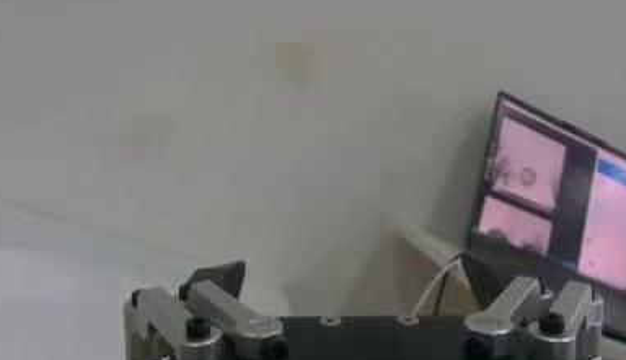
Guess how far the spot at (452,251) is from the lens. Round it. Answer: That's 76 centimeters.
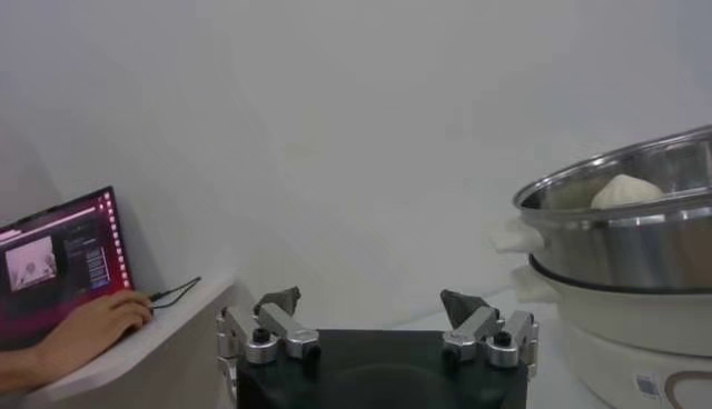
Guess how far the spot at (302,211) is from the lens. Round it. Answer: That's 72 centimeters.
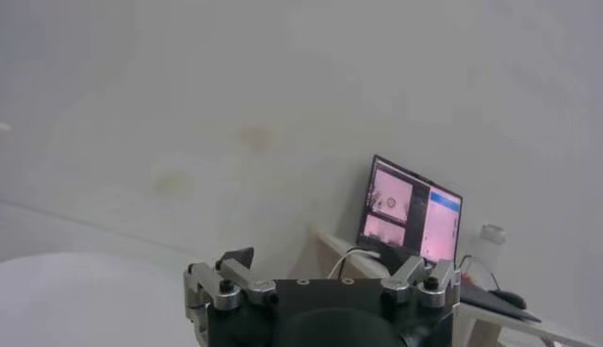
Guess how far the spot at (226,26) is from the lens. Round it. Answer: That's 75 centimeters.
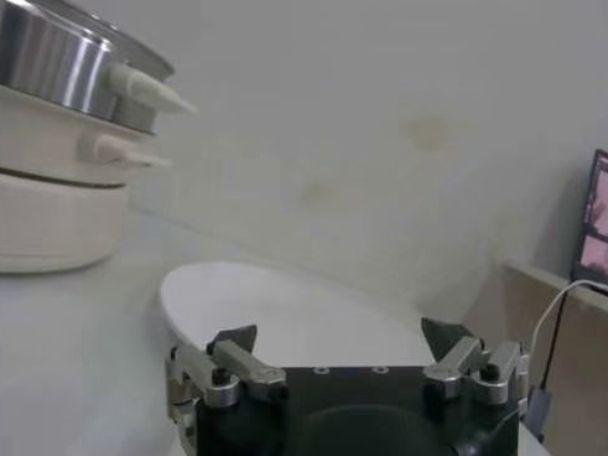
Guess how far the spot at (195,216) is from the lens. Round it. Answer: That's 76 centimeters.
